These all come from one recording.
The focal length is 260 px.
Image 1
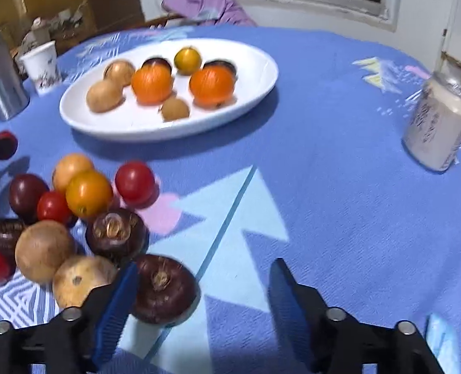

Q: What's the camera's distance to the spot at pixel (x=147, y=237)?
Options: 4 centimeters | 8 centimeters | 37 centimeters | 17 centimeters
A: 17 centimeters
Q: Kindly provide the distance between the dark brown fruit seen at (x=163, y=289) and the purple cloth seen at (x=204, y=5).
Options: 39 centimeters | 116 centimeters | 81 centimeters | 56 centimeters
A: 116 centimeters
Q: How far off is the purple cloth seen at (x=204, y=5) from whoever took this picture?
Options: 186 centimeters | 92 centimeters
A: 92 centimeters
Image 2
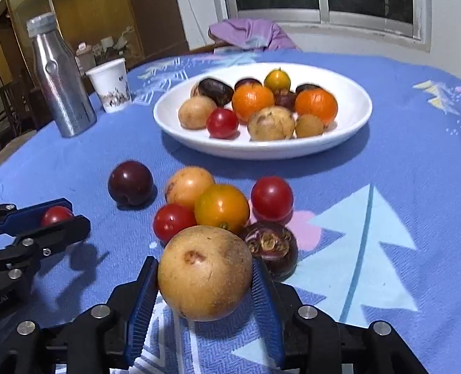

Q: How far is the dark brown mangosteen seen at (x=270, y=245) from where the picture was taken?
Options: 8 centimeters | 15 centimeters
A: 15 centimeters
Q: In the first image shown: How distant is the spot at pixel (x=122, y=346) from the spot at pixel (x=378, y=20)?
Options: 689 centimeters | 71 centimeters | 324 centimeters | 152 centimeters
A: 152 centimeters
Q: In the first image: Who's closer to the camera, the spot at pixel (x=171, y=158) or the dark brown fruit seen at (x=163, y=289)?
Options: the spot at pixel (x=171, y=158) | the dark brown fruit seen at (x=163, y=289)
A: the dark brown fruit seen at (x=163, y=289)
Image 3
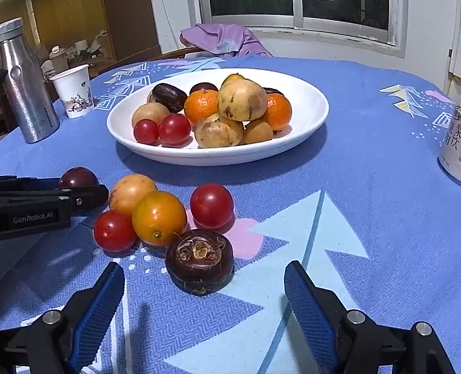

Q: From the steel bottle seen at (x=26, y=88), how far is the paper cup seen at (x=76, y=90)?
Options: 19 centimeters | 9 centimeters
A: 9 centimeters
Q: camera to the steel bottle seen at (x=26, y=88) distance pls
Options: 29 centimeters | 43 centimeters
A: 29 centimeters
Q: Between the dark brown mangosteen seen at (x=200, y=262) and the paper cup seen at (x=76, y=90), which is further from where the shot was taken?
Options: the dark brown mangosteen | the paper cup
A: the paper cup
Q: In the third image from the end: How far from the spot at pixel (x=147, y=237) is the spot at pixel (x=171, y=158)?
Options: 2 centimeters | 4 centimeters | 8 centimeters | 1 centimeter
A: 8 centimeters
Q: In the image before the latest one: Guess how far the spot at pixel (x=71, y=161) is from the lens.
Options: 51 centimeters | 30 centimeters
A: 30 centimeters
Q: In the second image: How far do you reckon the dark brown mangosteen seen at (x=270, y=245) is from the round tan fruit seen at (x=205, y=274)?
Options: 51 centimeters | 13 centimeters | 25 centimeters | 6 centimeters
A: 6 centimeters
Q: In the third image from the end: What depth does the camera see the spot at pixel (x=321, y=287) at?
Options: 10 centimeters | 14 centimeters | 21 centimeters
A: 14 centimeters
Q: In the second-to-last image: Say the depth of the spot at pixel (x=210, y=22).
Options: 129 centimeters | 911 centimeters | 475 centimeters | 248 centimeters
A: 129 centimeters
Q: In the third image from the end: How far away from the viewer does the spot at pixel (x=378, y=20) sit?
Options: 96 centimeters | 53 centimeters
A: 96 centimeters
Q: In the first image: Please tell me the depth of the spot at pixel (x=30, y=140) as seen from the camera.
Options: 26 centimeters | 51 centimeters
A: 26 centimeters
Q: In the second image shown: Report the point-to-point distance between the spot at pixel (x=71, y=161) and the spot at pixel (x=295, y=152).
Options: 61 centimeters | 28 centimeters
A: 28 centimeters
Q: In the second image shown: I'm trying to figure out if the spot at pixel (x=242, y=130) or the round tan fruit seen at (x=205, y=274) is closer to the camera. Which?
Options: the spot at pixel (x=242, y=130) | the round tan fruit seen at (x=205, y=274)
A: the round tan fruit seen at (x=205, y=274)
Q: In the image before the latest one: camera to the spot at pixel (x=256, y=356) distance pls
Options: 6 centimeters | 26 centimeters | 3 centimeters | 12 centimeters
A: 12 centimeters
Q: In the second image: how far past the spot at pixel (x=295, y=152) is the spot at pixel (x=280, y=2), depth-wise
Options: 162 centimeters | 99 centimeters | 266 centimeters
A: 99 centimeters
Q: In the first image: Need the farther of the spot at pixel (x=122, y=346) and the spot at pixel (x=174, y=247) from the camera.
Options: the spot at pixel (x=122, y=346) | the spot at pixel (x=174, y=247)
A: the spot at pixel (x=174, y=247)
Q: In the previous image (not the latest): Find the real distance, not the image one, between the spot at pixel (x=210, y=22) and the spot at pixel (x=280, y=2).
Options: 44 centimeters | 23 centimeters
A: 44 centimeters
